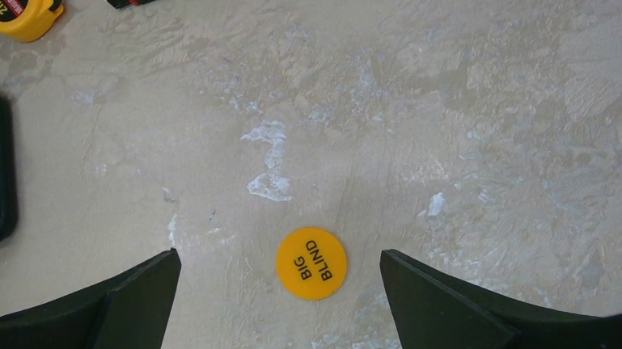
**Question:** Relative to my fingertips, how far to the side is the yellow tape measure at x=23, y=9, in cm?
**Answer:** 20.7 cm left

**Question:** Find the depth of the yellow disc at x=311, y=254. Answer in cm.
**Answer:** 24.1 cm

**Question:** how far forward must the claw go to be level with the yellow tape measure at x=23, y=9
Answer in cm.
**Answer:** 21.4 cm

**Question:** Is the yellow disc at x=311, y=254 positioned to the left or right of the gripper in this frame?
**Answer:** right

